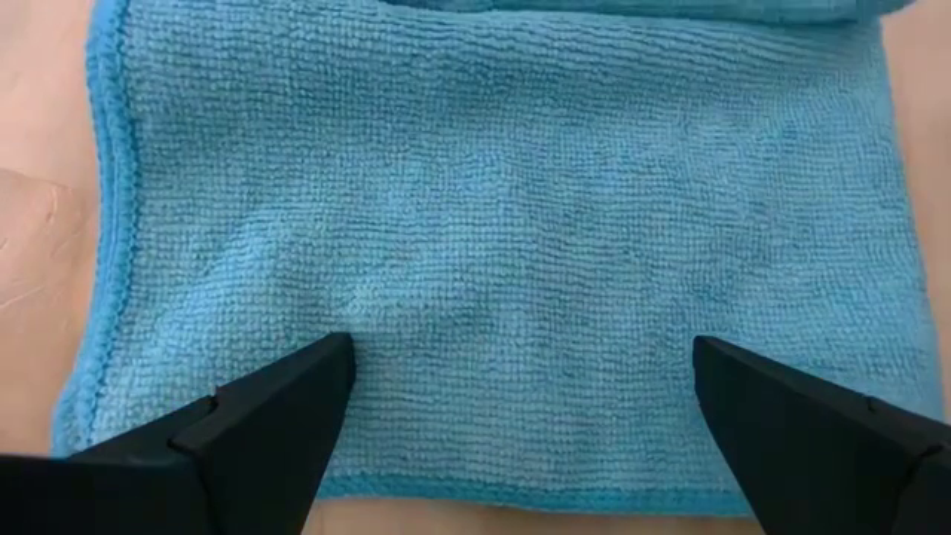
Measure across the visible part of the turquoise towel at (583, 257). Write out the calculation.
Real span ~ 19.6 cm
Edges: (98, 257), (919, 257)
Span in pixels = 919 - 98 = 821 px
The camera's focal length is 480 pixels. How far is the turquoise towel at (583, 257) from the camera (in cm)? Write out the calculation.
Depth = focal length * real span / span in pixels = 480 * 19.6 / 821 = 11.5 cm
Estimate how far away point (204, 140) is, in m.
0.108
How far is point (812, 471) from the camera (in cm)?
7.3
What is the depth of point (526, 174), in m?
0.117
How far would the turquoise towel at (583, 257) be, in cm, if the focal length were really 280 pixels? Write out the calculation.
Depth = focal length * real span / span in pixels = 280 * 19.6 / 821 = 6.7 cm
